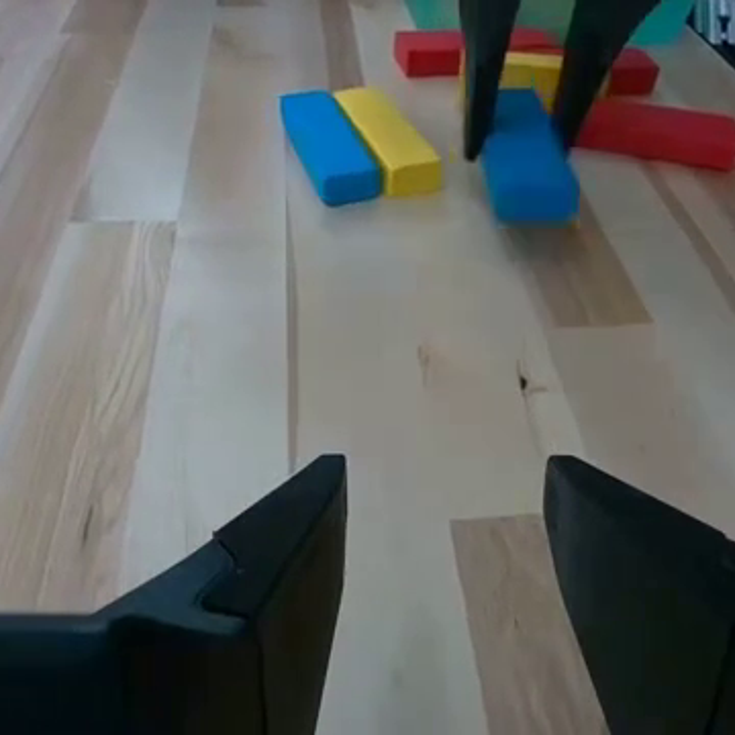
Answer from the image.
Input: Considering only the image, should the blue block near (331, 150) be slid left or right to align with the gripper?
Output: right
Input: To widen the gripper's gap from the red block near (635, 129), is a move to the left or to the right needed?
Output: left
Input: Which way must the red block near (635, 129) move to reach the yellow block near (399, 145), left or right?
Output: left
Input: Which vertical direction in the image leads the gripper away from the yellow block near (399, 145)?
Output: down
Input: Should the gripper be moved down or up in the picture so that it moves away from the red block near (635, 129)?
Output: down
